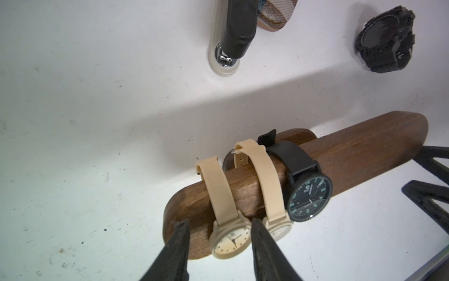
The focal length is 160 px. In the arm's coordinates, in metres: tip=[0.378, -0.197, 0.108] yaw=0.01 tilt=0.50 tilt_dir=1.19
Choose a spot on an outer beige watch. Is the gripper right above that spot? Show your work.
Outer beige watch: pixel (230, 241)
Going straight down, the gripper lands at: (220, 224)
Offset right in the picture ~ 0.007 m
Offset up in the picture ~ -0.012 m
Picture right, in the arm's axes = (cos(yaw), sin(yaw)) = (cos(0.01), sin(0.01)) = (1.000, 0.010)
Picture up, in the arm's axes = (-sin(yaw), cos(yaw)) = (-0.010, 1.000)
Move = offset right * picture right + offset up * picture up = 0.007 * (1.000, 0.010) + (-0.012) * (-0.010, 1.000) = (0.007, -0.012) m
New position = tip + move = (0.378, -0.197) + (0.007, -0.012) = (0.385, -0.209) m
Distance to move = sqrt(0.007**2 + (-0.012)**2) = 0.014 m
Lined up (within 0.02 m)? 0.014 < 0.02, so yes
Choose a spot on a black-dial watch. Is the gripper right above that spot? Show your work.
Black-dial watch: pixel (308, 199)
Going straight down, the gripper lands at: (220, 224)
Offset right in the picture ~ 0.066 m
Offset up in the picture ~ 0.008 m
Picture right, in the arm's axes = (cos(yaw), sin(yaw)) = (cos(0.01), sin(0.01)) = (1.000, 0.010)
Picture up, in the arm's axes = (-sin(yaw), cos(yaw)) = (-0.010, 1.000)
Move = offset right * picture right + offset up * picture up = 0.066 * (1.000, 0.010) + 0.008 * (-0.010, 1.000) = (0.066, 0.009) m
New position = tip + move = (0.378, -0.197) + (0.066, 0.009) = (0.444, -0.188) m
Distance to move = sqrt(0.066**2 + 0.009**2) = 0.067 m
Lined up (within 0.02 m)? 0.067 >= 0.02, so no
